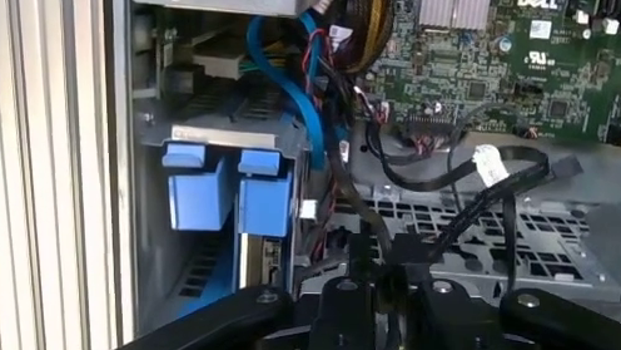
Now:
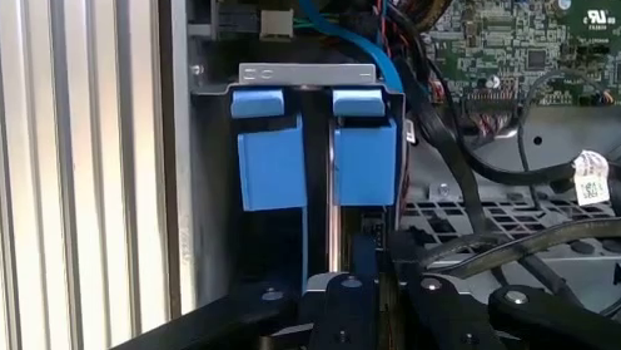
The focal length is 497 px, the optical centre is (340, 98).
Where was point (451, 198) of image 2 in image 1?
[391, 198]
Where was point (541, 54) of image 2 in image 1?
[481, 86]
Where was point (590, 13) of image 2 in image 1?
[531, 54]
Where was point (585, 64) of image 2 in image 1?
[521, 99]
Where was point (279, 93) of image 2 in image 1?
[202, 148]
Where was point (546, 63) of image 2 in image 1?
[485, 94]
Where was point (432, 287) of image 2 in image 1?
on the gripper
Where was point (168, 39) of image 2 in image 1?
[115, 110]
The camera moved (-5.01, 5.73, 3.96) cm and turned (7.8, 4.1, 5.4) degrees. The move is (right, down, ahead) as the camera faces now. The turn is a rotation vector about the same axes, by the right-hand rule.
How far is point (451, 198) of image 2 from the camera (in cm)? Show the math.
In image 1: (391, 198)
Lens distortion: small
Without the rotation = (391, 198) rotated by (-7.8, -4.1, -5.4) degrees = (369, 266)
Shift in x = 369 − 451 = -82 px
Pixels from centre = 369 − 340 = 29 px
Depth = (focal length × move right − pixels from centre × move ahead) / shift = (497 × (-5.01) − 29 × 3.96) / (-82) = (-2489.97 − 114.84) / (-82) = -2604.81 / (-82) = 31.8 cm
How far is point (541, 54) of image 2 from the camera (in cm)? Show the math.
In image 1: (481, 86)
Lens distortion: small
Without the rotation = (481, 86) rotated by (-7.8, -4.1, -5.4) degrees = (445, 142)
Shift in x = 445 − 541 = -96 px
Pixels from centre = 445 − 340 = 105 px
Depth = (focal length × move right − pixels from centre × move ahead) / shift = (497 × (-5.01) − 105 × 3.96) / (-96) = (-2489.97 − 415.8) / (-96) = -2905.77 / (-96) = 30.3 cm
